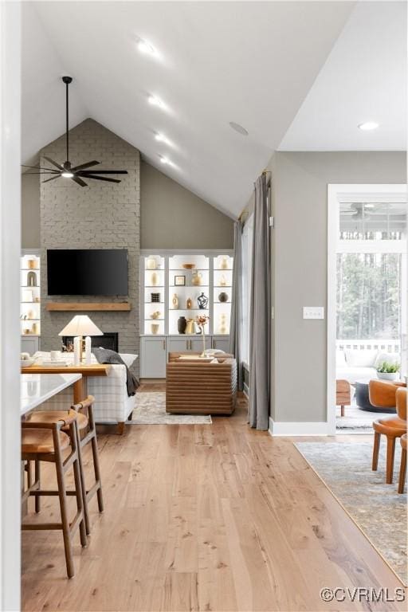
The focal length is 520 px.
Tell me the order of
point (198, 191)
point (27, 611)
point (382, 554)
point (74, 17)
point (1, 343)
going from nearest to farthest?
point (1, 343) < point (27, 611) < point (382, 554) < point (74, 17) < point (198, 191)

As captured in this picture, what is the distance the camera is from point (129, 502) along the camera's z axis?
330 cm

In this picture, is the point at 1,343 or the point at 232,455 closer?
the point at 1,343

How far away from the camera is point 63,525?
7.97 ft

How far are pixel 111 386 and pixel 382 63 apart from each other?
3.63 metres

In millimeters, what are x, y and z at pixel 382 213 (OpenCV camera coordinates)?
(1828, -948, 5324)

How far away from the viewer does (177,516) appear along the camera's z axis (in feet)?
10.1

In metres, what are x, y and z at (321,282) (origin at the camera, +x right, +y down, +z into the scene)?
(1.15, -0.23, 5.09)

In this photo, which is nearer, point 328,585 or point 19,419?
point 19,419

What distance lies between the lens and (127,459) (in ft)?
14.1

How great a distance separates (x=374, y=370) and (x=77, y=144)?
6333mm

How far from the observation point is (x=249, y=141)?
5.15 metres

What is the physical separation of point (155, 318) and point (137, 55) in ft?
17.0

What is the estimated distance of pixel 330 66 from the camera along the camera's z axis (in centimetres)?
322

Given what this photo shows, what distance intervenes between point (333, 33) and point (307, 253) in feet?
7.94

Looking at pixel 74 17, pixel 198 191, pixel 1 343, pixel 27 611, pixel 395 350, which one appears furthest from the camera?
pixel 198 191

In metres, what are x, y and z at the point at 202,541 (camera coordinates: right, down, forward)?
(-0.01, 1.23, 2.72)

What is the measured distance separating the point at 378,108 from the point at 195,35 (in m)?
1.47

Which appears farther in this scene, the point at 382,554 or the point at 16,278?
the point at 382,554

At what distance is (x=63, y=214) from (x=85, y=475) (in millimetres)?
6191

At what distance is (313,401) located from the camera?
507cm

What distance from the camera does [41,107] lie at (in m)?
7.75

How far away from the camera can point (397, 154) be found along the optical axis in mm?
5051
